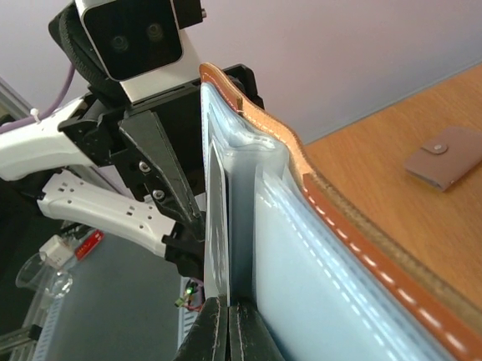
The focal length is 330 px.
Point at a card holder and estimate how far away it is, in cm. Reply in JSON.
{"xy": [454, 152], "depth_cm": 48.2}
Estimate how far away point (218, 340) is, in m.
0.069
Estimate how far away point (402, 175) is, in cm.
52.5
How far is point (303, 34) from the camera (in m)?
0.606
